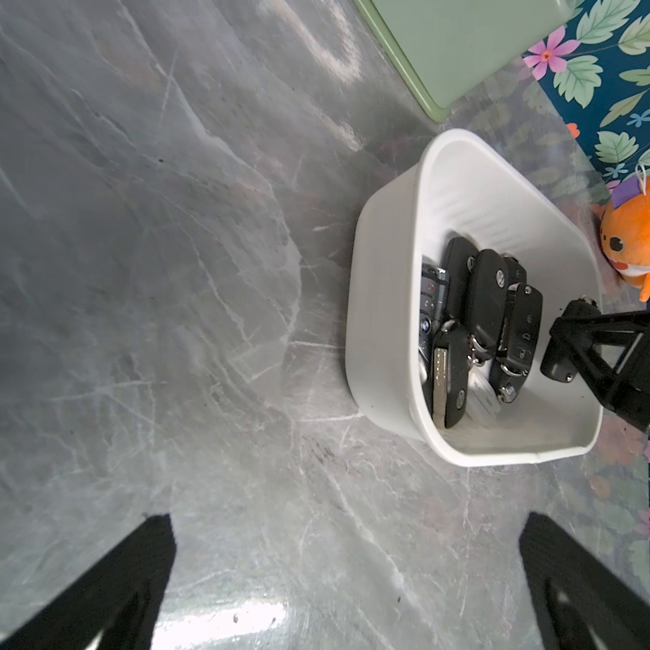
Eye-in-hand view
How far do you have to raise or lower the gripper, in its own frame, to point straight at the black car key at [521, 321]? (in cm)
3.8 centimetres down
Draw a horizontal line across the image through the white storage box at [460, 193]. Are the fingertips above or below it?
Below
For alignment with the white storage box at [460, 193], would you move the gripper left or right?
Right
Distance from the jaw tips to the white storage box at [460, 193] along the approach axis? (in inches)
~7.4 inches
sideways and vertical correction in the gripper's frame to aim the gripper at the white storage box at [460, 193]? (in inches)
2.7 inches to the right, 2.1 inches up
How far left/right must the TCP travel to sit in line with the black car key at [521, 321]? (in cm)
13.1 centimetres to the right
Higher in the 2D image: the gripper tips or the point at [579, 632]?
The gripper tips
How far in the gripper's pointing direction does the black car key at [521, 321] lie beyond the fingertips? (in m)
~0.196 metres
